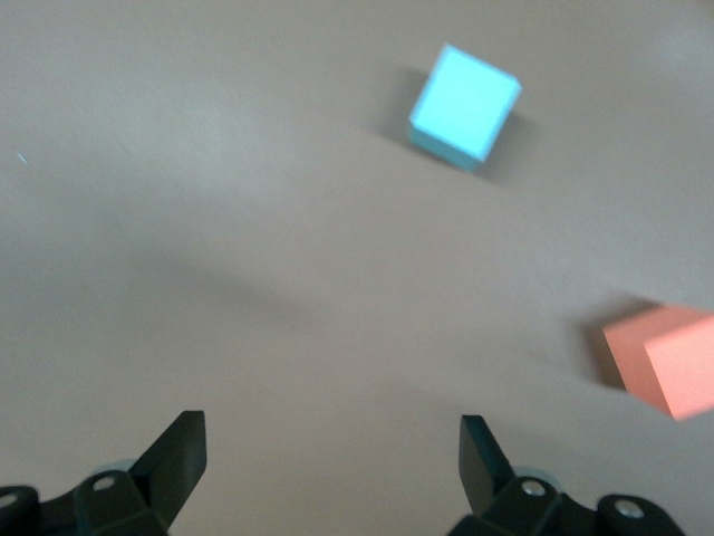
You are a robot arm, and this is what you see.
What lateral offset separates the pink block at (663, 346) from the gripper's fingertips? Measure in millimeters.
Best guess: 225 mm right.
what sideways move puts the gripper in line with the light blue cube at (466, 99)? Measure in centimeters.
Should be 8.7 cm right.
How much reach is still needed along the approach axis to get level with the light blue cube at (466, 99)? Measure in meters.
0.163 m or so.
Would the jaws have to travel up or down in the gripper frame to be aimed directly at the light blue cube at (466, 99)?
It's up.
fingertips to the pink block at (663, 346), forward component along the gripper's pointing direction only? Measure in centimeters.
14.1 cm along the approach axis.
